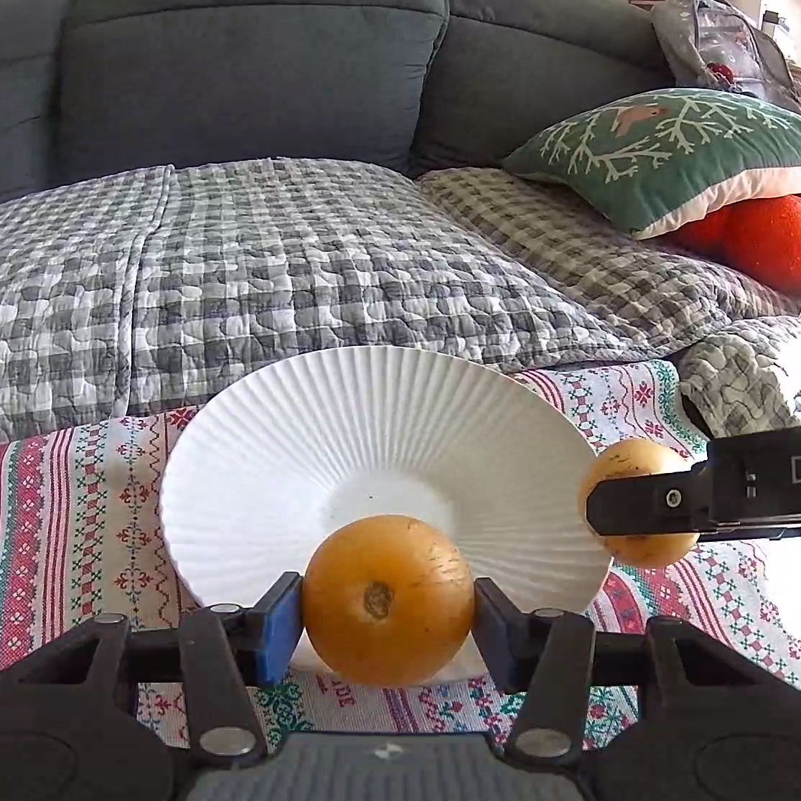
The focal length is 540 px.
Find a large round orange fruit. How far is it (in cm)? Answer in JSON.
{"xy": [388, 592], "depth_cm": 13.1}
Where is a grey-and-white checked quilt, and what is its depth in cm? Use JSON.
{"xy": [137, 291], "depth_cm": 33.0}
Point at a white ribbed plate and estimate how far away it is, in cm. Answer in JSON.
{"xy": [321, 440], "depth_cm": 29.0}
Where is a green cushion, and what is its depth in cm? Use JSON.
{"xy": [663, 158], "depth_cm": 41.7}
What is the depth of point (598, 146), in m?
0.483
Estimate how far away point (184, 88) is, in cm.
58.3
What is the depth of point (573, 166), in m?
0.517
